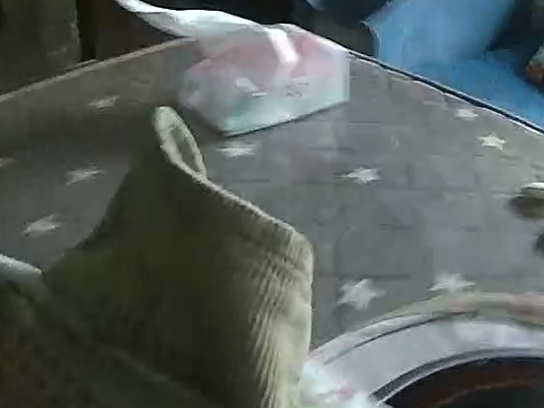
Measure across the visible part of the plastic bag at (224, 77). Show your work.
True size ≈ 9.3 cm
Opposite edges: (215, 127), (237, 16)
Size in pixels = √((237 - 215)² + (127 - 16)²) = 113 px
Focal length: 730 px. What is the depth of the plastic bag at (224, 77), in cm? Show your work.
Depth = focal length × true size / size in pixels = 730 × 9.3 / 113 = 60.1 cm
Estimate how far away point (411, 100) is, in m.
0.657
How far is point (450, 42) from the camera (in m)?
1.537
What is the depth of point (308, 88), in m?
0.607
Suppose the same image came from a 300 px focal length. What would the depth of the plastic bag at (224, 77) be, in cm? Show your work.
Depth = focal length × true size / size in pixels = 300 × 9.3 / 113 = 24.7 cm
